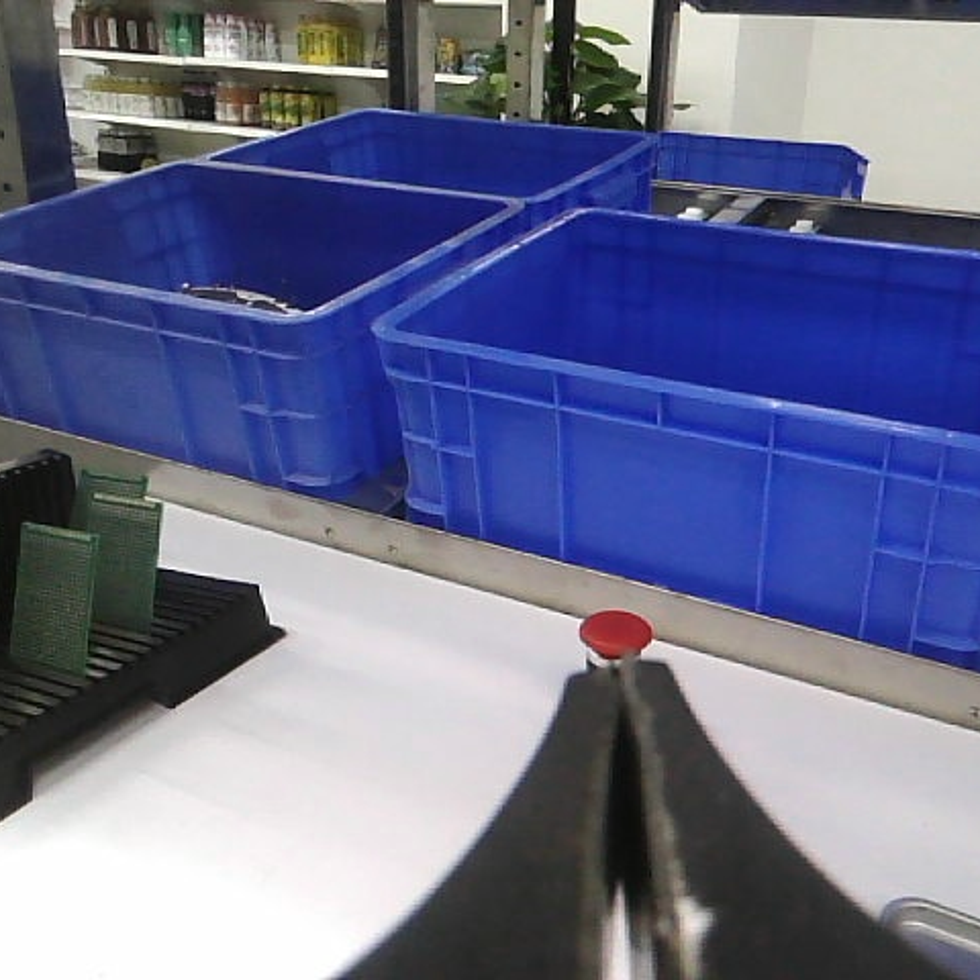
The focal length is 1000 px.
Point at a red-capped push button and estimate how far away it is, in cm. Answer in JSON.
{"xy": [615, 633], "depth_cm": 52.2}
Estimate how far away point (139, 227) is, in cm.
103.9
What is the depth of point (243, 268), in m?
1.106
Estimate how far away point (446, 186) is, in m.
1.312
